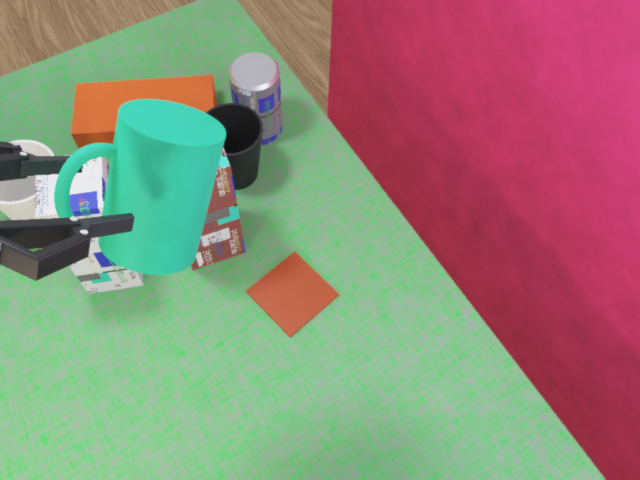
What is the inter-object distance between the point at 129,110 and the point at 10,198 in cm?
46.1

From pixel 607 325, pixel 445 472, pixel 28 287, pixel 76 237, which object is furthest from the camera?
pixel 607 325

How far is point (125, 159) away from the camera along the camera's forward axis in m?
0.45

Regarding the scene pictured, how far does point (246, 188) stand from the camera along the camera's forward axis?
0.91m

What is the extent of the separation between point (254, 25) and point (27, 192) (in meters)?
0.44

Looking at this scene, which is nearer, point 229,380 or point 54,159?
point 54,159

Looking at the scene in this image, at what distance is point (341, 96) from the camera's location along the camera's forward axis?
1441 millimetres

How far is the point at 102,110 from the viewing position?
90.6 cm

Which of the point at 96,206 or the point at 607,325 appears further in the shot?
the point at 607,325

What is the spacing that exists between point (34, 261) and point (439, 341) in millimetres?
544

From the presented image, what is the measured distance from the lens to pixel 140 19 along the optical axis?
2046 millimetres

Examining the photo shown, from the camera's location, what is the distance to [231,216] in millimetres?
770

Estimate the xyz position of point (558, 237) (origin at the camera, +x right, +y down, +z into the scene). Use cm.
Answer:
(35.1, -0.4, 97.4)

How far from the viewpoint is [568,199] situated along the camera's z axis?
2.994ft

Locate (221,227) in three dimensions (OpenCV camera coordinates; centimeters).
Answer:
(-11.6, -1.5, 78.2)

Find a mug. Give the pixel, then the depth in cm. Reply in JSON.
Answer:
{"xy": [153, 183], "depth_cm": 44.8}

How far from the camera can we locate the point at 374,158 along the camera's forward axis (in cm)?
143.7

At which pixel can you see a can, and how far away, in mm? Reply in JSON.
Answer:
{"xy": [258, 90], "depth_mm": 836}

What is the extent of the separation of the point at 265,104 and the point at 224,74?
0.575 feet
